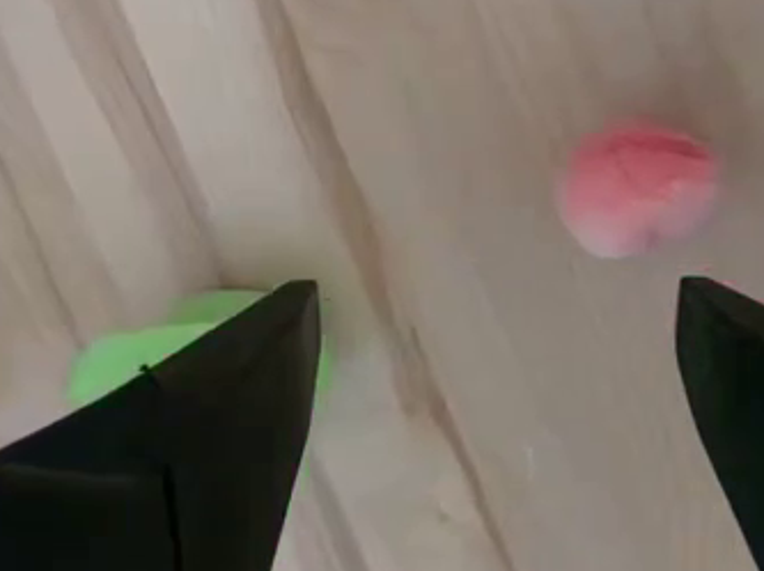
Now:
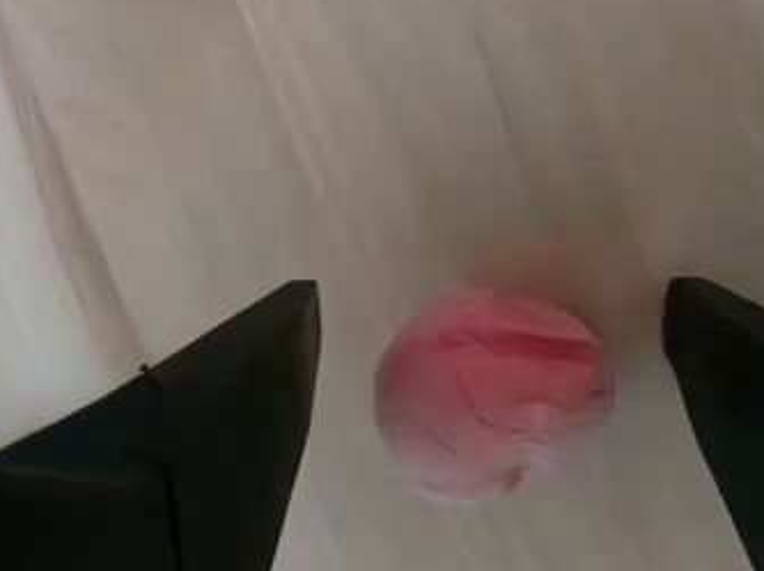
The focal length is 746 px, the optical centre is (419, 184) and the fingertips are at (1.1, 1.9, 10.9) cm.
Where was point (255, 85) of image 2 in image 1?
out of view
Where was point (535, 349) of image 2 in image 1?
[674, 149]
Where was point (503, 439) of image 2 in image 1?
[653, 202]
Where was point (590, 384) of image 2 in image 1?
[709, 174]
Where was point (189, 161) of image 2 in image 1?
[403, 48]
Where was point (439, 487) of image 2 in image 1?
[601, 244]
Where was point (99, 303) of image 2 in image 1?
[323, 154]
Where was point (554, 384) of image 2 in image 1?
[686, 171]
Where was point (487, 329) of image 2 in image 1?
[640, 136]
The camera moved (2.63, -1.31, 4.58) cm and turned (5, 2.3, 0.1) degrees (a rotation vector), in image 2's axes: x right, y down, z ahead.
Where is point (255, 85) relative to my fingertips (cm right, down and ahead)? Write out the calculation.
Match in image 1: out of view, so can't triangulate
Estimated depth ≈ 11.3 cm
Right of the camera = (x - centre x) · depth / focal length = (255 - 419) · 11.3 / 746 = -2.5 cm
Down from the camera = (y - centre y) · depth / focal length = (85 - 184) · 11.3 / 746 = -1.5 cm
Offset = (right, down, depth) - fingertips = (-2.5, -1.5, 11.3) - (1.1, 1.9, 10.9) = (-3.6, -3.4, 0.4) cm
If I closed now, would that point be between the fingertips? no
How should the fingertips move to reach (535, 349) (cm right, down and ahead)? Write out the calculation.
Match in image 1: (674, 149)
Lens distortion: small
Corrected for the turn = (674, 149) rotated by (-5, -2.3, -0.1) degrees = (641, 214)
Disparity in y = 214 - 349 = -135 px
Pixels from centre = 214 - 184 = 30 px
Depth = (focal length · move down - pixels from centre · move ahead) / disparity = (746 · (-1.31) - 30 · 4.58) / (-135) = (-977.26 - 137.4) / (-135) = -1114.66 / (-135) = 8.3 cm
Right of the camera = (x - centre x) · depth / focal length = (535 - 419) · 8.3 / 746 = 1.3 cm
Down from the camera = (y - centre y) · depth / focal length = (349 - 184) · 8.3 / 746 = 1.8 cm
Offset = (right, down, depth) - fingertips = (1.3, 1.8, 8.3) - (1.1, 1.9, 10.9) = (0.2, -0.1, -2.6) cm
If I closed now, would that point be between the fingertips? maybe
